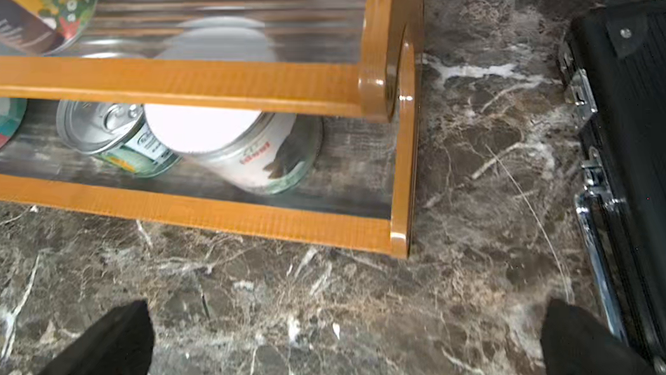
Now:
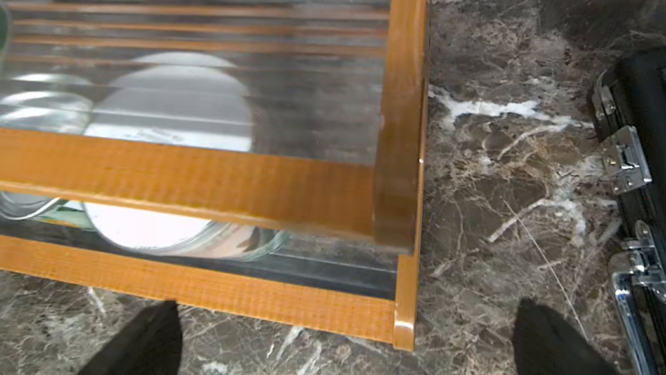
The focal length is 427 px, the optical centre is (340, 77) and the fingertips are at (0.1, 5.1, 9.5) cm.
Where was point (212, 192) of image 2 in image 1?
[249, 86]
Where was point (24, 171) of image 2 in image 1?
[112, 83]
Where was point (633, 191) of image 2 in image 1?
[587, 124]
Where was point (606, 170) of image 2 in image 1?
[572, 117]
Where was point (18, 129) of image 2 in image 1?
[105, 59]
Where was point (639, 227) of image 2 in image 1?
[591, 152]
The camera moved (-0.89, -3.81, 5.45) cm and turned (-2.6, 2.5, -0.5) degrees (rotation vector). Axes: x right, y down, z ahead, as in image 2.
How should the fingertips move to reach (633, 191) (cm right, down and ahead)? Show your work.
In image 1: (587, 124)
Lens distortion: small
Corrected for the turn = (587, 124) rotated by (2.6, -2.5, 0.5) degrees = (561, 106)
Shift in y = 106 − 191 = -85 px
Pixels from centre = 106 − 77 = 29 px
Depth = (focal length × move down − pixels from centre × move ahead) ÷ shift = (427 × (-3.81) − 29 × 5.45) ÷ (-85) = (-1626.87 − 158.05) ÷ (-85) = -1784.92 ÷ (-85) = 21.0 cm
Right of the camera ≈ 14.4 cm
Down from the camera ≈ 5.3 cm
From the fingertips = (right, down, depth) − fingertips = (14.4, 5.3, 21.0) − (0.1, 5.1, 9.5) = (14.3, 0.2, 11.5) cm
If I closed now, would that point be between the fingertips? no
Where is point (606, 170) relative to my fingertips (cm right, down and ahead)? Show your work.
In image 1: (572, 117)
Lens distortion: small
Corrected for the turn = (572, 117) rotated by (2.6, -2.5, 0.5) degrees = (547, 99)
Shift in y = 99 − 170 = -71 px
Pixels from centre = 99 − 77 = 22 px
Depth = (focal length × move down − pixels from centre × move ahead) ÷ shift = (427 × (-3.81) − 22 × 5.45) ÷ (-71) = (-1626.87 − 119.9) ÷ (-71) = -1746.77 ÷ (-71) = 24.6 cm
Right of the camera ≈ 15.4 cm
Down from the camera ≈ 5.0 cm
From the fingertips = (right, down, depth) − fingertips = (15.4, 5.0, 24.6) − (0.1, 5.1, 9.5) = (15.3, -0.1, 15.1) cm
If I closed now, would that point be between the fingertips? no
